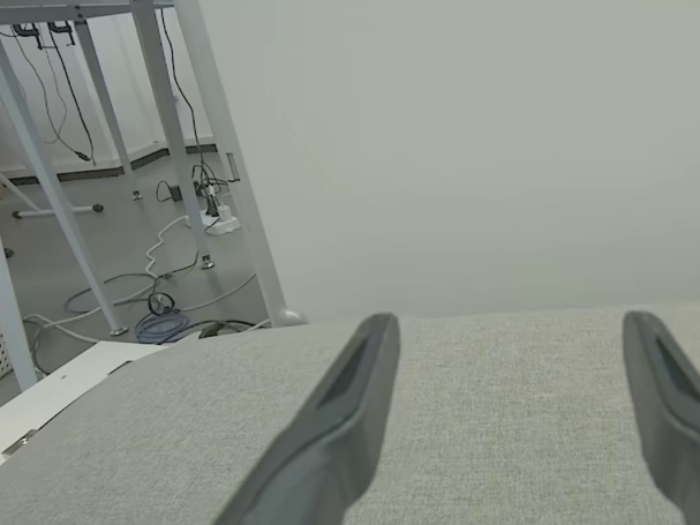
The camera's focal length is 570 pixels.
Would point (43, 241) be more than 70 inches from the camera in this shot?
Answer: yes
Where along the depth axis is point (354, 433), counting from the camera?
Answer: 0.080 metres
